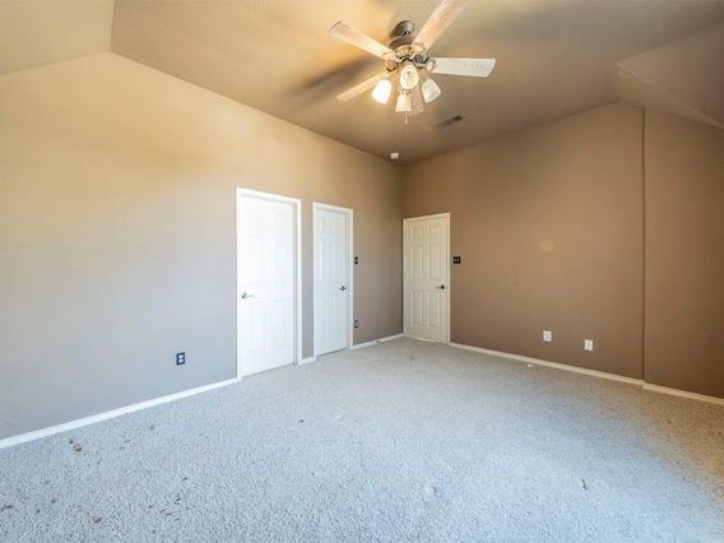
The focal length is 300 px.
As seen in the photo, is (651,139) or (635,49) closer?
(635,49)

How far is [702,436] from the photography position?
89.9 inches

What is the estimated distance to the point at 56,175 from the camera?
214 centimetres

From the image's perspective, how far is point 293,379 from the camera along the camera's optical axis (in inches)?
129

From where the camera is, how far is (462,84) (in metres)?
2.89

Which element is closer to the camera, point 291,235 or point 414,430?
point 414,430

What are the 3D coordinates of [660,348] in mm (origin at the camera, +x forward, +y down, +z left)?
(3102, 744, -2868)

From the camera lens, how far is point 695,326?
294 cm

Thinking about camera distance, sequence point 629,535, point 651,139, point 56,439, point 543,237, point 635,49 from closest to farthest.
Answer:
1. point 629,535
2. point 56,439
3. point 635,49
4. point 651,139
5. point 543,237

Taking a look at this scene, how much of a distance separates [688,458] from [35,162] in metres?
4.81

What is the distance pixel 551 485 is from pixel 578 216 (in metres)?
2.96

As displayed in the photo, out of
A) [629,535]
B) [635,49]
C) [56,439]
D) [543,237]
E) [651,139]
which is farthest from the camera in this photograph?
[543,237]

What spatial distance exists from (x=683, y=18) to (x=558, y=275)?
2358 mm

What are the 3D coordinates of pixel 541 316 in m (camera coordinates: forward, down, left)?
(3.88, 0.56, -2.19)

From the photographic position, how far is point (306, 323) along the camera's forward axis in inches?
152

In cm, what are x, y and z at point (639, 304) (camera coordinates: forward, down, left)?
(324, 33, -279)

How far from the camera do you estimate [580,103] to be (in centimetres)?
335

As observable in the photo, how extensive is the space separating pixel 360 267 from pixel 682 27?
368 cm

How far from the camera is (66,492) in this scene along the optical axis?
1.57 meters

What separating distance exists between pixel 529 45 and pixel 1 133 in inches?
151

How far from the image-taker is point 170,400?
2675 millimetres

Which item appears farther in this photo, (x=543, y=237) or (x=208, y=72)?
(x=543, y=237)

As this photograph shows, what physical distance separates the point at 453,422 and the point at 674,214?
285 cm
